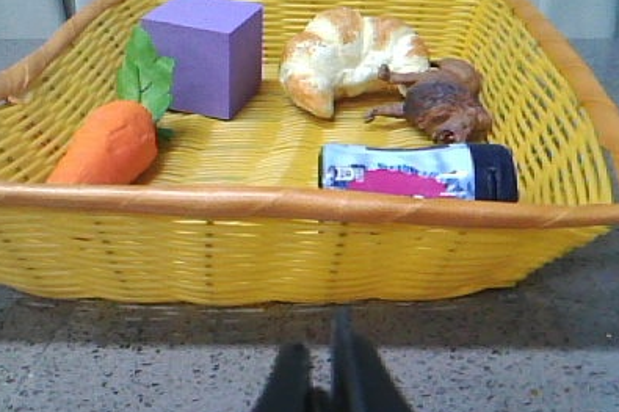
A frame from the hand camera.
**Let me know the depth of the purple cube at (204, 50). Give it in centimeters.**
Roughly 47.6cm.

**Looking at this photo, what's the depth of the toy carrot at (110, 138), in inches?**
Roughly 15.1in.

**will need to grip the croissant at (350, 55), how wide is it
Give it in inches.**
Roughly 2.4in.

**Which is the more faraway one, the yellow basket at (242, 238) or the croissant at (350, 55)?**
The croissant.

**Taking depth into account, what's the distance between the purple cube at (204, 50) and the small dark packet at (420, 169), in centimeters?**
Roughly 21.6cm.

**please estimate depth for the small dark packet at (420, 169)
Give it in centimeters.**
Roughly 30.7cm.

